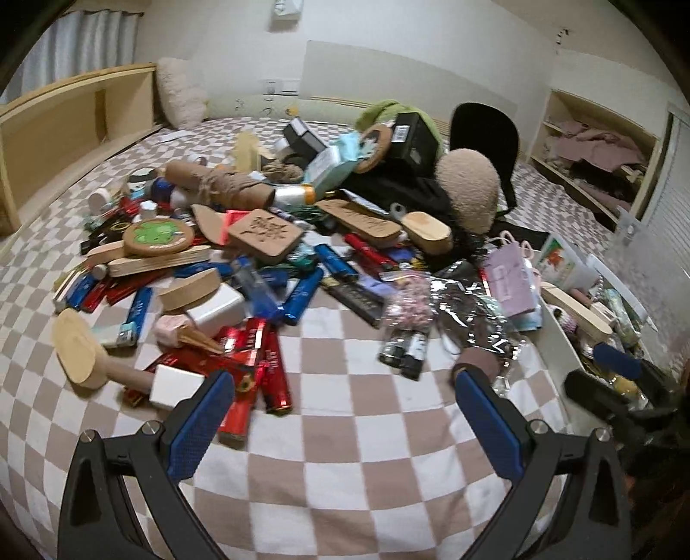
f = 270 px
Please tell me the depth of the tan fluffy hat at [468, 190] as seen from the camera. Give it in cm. approximately 36.8 cm
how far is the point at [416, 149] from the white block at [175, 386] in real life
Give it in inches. approximately 17.5 in
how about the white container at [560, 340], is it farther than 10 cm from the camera yep
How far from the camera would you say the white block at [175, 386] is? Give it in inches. approximately 6.2 in
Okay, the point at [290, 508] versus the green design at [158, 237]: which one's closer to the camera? the point at [290, 508]
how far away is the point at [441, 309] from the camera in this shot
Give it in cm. approximately 26.5 cm
